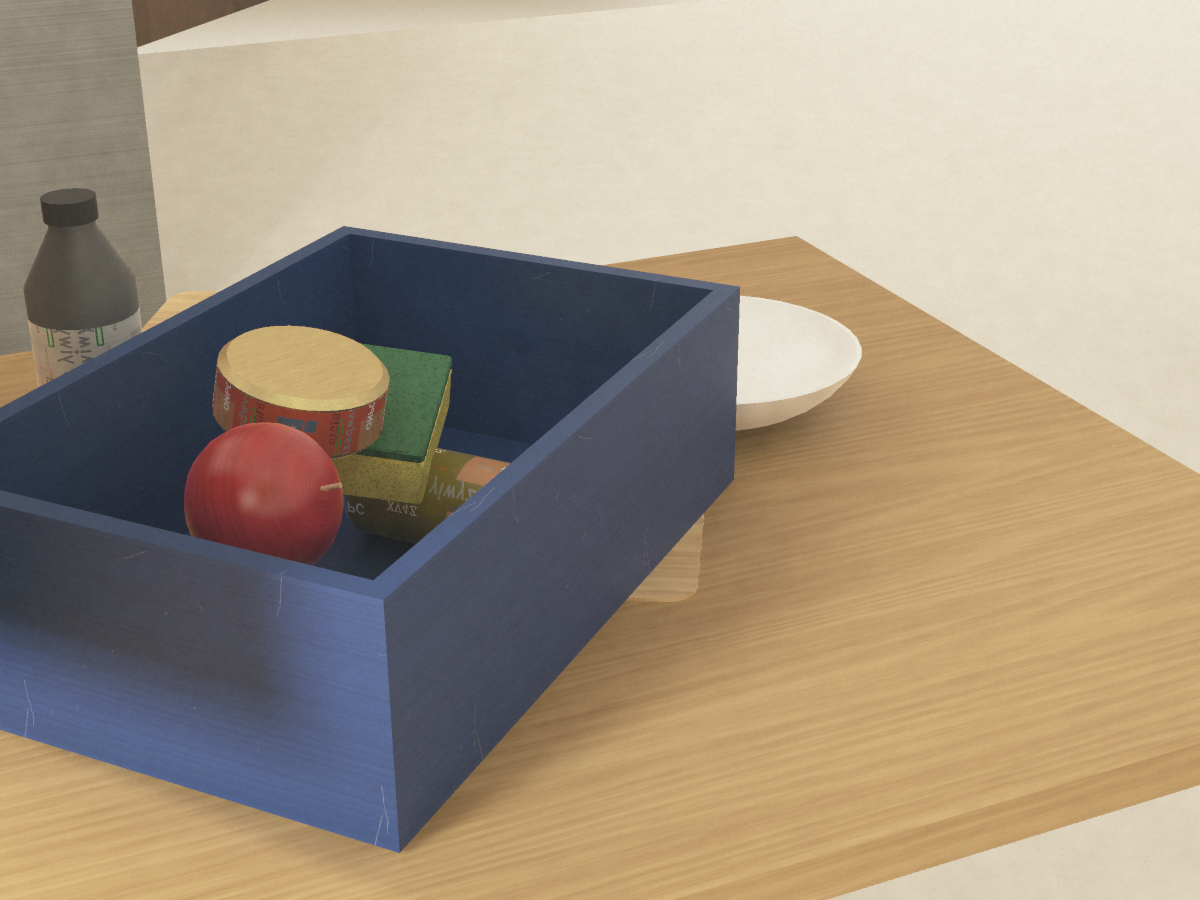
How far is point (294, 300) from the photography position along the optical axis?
3.384ft

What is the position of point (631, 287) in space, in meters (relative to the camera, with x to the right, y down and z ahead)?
(0.018, -0.092, 1.003)

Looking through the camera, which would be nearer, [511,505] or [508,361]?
[511,505]

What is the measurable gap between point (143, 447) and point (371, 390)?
0.143m

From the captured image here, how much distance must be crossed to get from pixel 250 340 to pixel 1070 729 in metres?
0.437

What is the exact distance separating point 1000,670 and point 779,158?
3.578m

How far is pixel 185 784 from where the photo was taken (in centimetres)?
76.8

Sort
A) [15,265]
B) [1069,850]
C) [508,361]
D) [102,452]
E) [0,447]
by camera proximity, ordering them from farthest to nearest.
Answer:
[15,265] > [1069,850] > [508,361] > [102,452] > [0,447]

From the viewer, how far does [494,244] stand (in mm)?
3750

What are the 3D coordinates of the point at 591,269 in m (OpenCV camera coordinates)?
(-0.005, -0.103, 1.013)

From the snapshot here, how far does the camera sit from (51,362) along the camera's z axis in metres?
0.996

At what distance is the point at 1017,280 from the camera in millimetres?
3538

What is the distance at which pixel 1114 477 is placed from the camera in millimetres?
1043

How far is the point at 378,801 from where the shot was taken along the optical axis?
0.721 m

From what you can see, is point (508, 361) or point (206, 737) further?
point (508, 361)

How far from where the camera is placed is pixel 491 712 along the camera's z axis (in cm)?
78.5

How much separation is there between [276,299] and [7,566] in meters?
0.295
